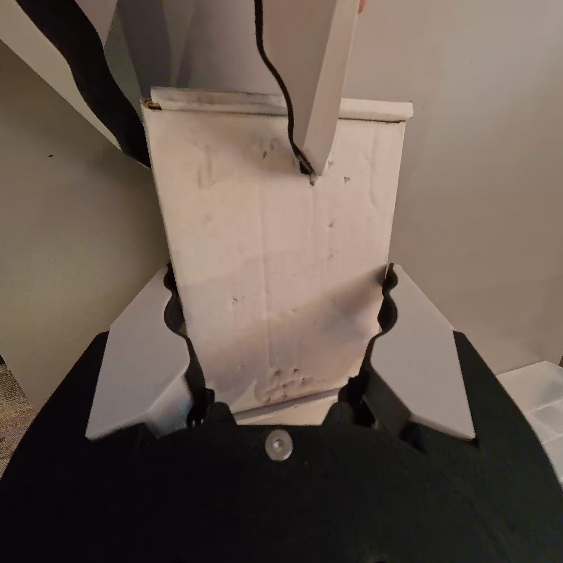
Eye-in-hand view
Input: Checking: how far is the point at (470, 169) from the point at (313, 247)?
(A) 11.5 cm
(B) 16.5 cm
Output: B
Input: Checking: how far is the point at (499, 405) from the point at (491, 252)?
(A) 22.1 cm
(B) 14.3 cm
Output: A
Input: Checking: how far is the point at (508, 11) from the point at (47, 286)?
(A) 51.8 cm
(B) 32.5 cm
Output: B
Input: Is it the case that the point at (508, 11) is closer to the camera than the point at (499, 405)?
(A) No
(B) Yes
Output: A
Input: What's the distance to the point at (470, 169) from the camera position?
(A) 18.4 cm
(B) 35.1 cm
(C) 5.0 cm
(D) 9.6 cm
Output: A
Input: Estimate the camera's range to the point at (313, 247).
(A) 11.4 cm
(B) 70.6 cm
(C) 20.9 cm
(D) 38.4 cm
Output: A
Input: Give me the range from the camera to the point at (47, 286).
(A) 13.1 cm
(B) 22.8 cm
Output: A
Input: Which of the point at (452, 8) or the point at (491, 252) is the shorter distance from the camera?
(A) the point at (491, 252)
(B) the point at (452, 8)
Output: B
